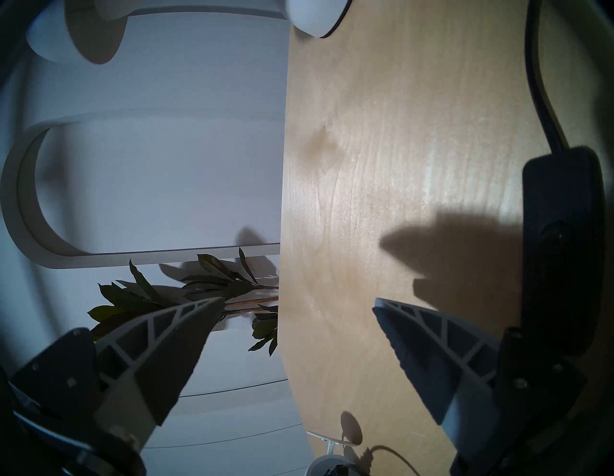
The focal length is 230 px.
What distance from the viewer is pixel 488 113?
0.081 metres

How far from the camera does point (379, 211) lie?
15.7cm

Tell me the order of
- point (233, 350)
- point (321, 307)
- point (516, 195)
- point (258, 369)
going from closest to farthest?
point (516, 195)
point (321, 307)
point (233, 350)
point (258, 369)

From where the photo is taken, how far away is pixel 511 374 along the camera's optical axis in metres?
0.045

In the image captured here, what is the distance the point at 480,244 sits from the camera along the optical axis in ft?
0.301

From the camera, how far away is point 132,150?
3.914 ft

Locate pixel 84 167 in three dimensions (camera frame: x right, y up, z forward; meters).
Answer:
(-1.269, 0.400, 1.128)

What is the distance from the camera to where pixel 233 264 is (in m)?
1.379

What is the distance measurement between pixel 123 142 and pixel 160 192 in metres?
0.350

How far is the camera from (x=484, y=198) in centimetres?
8.8

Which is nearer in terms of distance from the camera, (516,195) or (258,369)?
(516,195)

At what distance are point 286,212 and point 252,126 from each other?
46.79 inches

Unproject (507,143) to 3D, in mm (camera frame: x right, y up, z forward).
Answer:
(79, 36, 76)

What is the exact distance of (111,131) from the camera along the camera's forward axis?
1.126 metres

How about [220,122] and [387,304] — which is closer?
[387,304]

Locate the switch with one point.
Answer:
[562, 249]

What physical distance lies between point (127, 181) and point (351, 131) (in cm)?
150.3

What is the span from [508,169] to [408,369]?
0.086 meters
